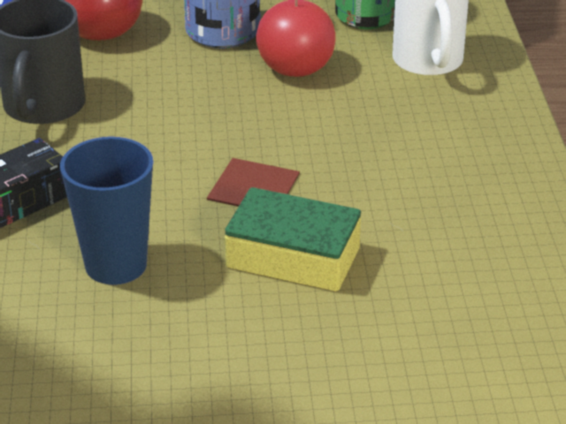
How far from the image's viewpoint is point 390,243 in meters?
1.147

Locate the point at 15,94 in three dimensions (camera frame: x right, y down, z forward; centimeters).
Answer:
(-22.4, -9.8, 122.0)

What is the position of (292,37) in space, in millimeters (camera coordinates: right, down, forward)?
(8, -156, 1298)

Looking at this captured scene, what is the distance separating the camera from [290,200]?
1.129 m

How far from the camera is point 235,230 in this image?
3.603ft

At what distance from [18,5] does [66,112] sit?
0.103 m

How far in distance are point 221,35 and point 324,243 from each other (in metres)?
0.351

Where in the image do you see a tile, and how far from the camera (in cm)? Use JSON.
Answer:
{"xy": [248, 177], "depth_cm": 121.2}

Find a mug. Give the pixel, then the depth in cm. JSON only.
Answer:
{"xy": [430, 35], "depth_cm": 132.1}

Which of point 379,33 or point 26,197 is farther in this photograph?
point 379,33

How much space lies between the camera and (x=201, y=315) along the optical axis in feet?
3.539

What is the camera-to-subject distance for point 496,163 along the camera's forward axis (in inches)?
48.55

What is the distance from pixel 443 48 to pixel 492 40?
0.408 feet

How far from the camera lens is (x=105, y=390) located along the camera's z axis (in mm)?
1016

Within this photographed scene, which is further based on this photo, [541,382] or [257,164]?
[257,164]

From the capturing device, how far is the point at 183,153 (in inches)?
49.03

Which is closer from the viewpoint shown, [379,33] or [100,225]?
[100,225]

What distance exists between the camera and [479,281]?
1.110 metres

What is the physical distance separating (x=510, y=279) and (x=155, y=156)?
1.070 feet
